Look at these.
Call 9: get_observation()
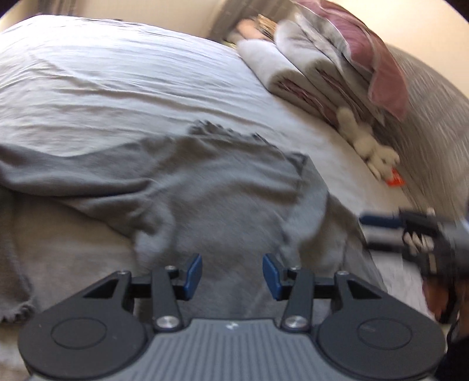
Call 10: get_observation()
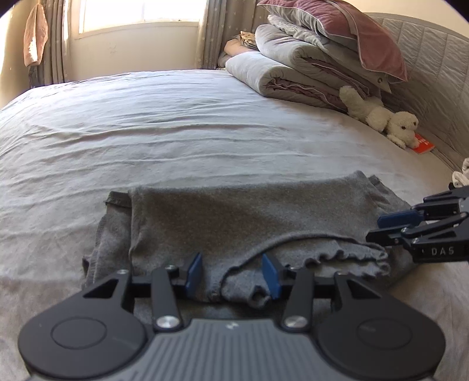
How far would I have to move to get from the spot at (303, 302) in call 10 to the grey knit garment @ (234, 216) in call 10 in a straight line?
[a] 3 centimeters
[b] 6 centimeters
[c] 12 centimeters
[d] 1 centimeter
c

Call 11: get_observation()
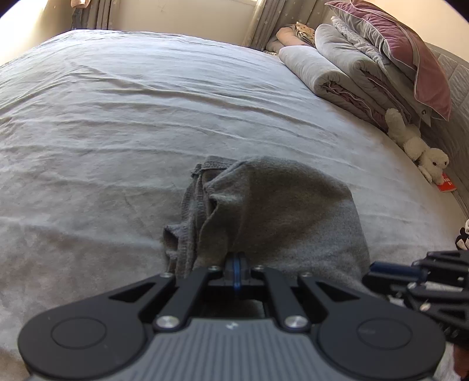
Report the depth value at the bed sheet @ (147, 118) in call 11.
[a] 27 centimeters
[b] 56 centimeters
a

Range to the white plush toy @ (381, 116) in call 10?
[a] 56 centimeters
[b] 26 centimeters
a

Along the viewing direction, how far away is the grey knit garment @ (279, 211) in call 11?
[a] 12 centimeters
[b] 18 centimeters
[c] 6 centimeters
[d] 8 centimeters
b

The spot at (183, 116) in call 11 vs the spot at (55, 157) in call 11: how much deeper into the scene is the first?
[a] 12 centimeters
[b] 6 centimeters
a

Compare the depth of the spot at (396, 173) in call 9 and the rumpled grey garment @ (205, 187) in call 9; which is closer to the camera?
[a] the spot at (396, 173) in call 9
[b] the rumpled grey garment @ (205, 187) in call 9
b

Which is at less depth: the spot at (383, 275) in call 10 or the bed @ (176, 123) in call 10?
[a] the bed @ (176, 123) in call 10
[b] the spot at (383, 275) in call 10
b

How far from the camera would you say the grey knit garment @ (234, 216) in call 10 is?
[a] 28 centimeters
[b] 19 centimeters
b

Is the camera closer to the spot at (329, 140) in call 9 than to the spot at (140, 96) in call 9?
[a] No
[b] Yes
a

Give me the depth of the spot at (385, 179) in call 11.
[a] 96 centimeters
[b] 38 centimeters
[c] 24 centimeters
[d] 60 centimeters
b

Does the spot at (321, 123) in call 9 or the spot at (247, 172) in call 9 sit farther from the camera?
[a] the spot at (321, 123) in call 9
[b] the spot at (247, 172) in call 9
a

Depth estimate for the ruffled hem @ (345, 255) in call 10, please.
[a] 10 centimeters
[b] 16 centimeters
b

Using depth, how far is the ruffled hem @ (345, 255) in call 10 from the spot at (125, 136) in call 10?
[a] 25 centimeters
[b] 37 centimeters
b

